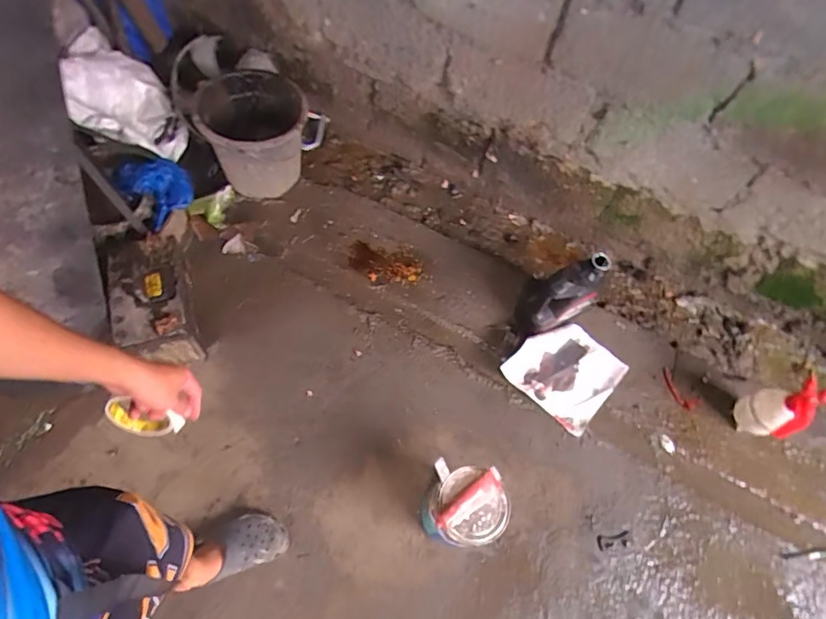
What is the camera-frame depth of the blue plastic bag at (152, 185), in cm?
137.5
